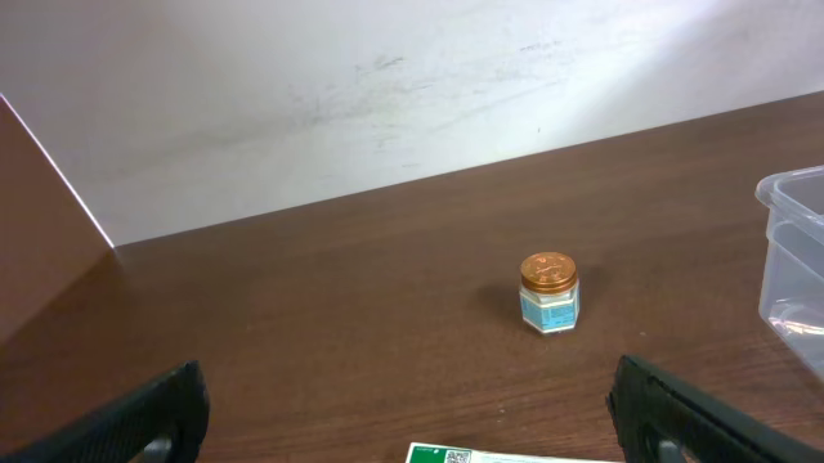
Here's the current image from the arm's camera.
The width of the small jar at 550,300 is 1.6 inches.
